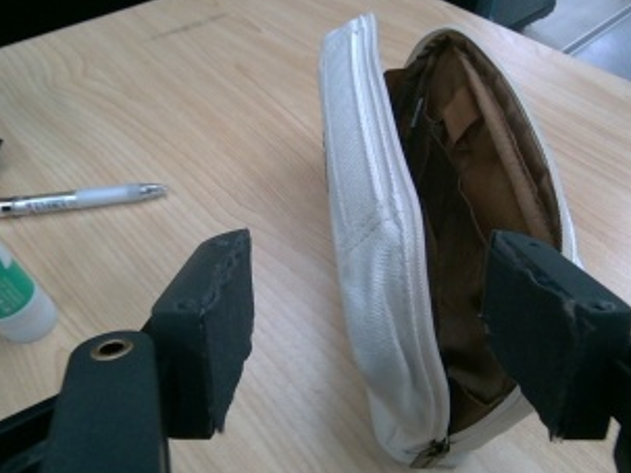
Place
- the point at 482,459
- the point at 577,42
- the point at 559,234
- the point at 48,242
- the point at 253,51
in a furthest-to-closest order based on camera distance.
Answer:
the point at 577,42 > the point at 253,51 > the point at 48,242 > the point at 482,459 > the point at 559,234

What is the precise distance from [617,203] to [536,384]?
0.897 feet

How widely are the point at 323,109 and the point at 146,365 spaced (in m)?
0.164

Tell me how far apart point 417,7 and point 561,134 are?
0.229 metres

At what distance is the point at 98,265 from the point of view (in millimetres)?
262

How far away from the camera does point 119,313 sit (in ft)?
0.796

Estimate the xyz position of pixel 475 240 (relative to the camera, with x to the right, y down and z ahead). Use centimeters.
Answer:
(7.1, 0.2, 19.8)

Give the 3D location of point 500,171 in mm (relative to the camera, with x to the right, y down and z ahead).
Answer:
(76, -26, 182)

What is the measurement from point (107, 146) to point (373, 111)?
234 mm

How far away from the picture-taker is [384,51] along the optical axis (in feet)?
1.361

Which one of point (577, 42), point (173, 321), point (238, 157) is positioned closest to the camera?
point (173, 321)

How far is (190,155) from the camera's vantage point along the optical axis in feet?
1.058

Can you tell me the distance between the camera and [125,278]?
257 mm

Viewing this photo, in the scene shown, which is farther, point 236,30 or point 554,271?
point 236,30

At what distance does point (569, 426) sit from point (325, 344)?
0.540 feet

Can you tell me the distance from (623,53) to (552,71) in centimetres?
167.9

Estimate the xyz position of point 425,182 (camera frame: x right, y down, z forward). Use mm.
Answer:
(62, -30, 251)

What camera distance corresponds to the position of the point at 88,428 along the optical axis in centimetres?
5.3

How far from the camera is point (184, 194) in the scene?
29.8 centimetres

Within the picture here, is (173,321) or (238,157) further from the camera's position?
(238,157)

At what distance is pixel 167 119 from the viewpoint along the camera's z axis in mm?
348

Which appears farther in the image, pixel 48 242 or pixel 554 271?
pixel 48 242

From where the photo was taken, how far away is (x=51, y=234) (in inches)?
10.93
